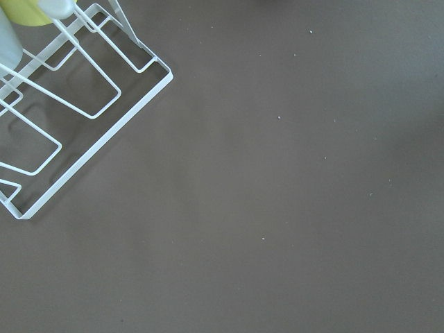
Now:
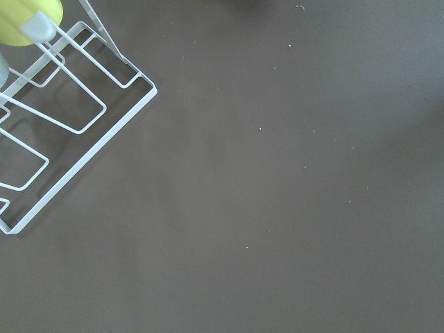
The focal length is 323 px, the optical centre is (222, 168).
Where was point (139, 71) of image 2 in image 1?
[154, 56]
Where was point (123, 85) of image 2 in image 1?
[139, 70]
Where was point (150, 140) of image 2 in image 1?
[165, 127]
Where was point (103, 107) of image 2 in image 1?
[118, 92]
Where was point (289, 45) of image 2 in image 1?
[310, 31]
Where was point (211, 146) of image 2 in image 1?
[228, 134]
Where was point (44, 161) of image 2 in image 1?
[56, 145]
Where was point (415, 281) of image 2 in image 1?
[437, 278]
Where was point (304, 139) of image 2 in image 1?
[324, 129]
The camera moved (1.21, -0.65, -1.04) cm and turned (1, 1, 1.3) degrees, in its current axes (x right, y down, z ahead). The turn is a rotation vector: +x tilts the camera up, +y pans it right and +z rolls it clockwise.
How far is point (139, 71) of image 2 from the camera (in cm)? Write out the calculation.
Same point in image 1: (154, 56)
Lens distortion: small
Without the rotation = (154, 56) rotated by (-1, -1, -1.3) degrees = (146, 63)
Disparity in y = 63 - 71 = -8 px, too small to triangulate
Estimated depth ~ 37.6 cm
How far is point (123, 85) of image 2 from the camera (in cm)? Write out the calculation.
Same point in image 1: (139, 70)
Lens distortion: small
Without the rotation = (139, 70) rotated by (-1, -1, -1.3) degrees = (131, 78)
Disparity in x = 131 - 123 = 8 px, too small to triangulate
Estimated depth ~ 37.4 cm
